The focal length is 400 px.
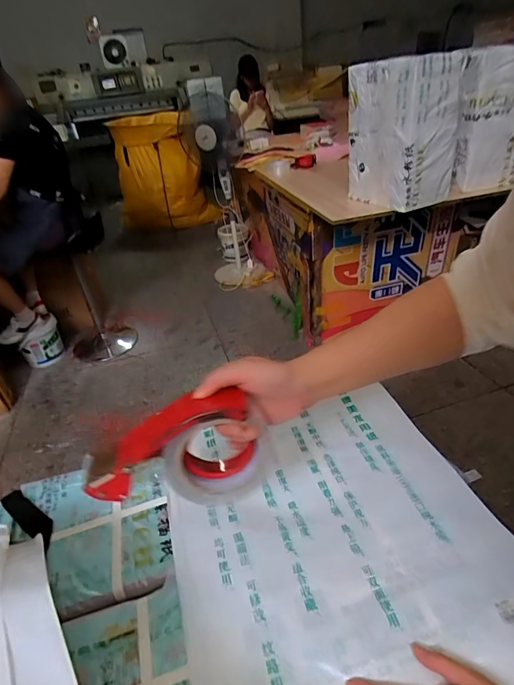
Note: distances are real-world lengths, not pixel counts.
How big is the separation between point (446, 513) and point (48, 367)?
2.224 m

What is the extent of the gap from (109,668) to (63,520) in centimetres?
22.3

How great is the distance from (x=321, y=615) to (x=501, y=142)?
1615 mm

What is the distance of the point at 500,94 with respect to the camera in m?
1.353

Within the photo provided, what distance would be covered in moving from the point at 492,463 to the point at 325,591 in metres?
1.146

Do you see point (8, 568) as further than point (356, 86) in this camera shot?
No

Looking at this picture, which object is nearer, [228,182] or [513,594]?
[513,594]

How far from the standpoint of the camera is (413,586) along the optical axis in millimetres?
454

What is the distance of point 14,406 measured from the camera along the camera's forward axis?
1933 mm

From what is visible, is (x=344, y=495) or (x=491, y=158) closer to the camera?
(x=344, y=495)

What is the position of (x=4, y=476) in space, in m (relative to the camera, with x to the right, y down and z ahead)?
(-1.025, 0.543, 1.614)

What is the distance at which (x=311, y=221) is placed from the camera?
1.689 metres

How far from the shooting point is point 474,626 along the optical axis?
415 millimetres

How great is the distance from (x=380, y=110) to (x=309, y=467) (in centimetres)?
121.6

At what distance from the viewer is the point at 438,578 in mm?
457

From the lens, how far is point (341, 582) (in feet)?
1.523

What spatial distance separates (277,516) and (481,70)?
60.80 inches

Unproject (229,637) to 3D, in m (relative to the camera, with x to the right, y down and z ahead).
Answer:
(-0.030, 0.318, 0.430)

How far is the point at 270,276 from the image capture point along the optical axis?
2.824 metres

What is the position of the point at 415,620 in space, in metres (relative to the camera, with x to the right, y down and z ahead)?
(0.170, 0.299, 0.427)

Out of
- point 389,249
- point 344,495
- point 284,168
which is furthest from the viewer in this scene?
point 284,168

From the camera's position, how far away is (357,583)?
1.520ft

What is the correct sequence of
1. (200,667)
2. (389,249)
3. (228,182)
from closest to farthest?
(200,667)
(389,249)
(228,182)
